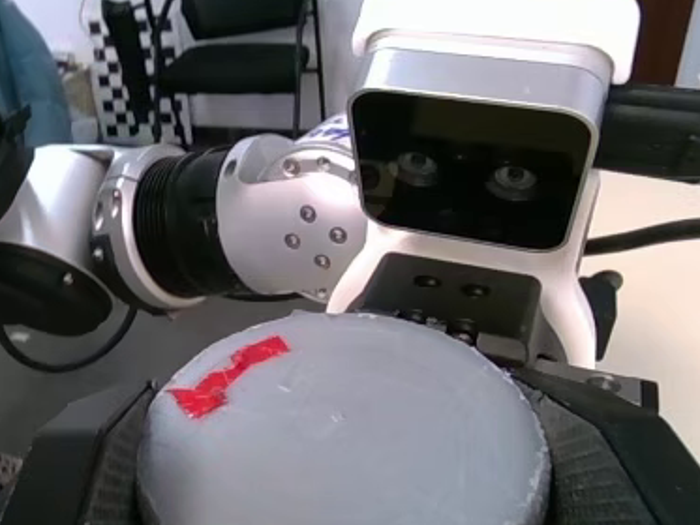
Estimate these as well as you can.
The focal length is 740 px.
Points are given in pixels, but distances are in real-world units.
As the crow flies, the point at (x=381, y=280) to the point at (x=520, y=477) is ten centimetres.
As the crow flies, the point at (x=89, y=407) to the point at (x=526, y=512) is five centimetres.
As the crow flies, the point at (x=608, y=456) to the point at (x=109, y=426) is five centimetres.
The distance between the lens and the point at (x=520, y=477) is eight centimetres.
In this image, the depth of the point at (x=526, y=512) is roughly eight centimetres.
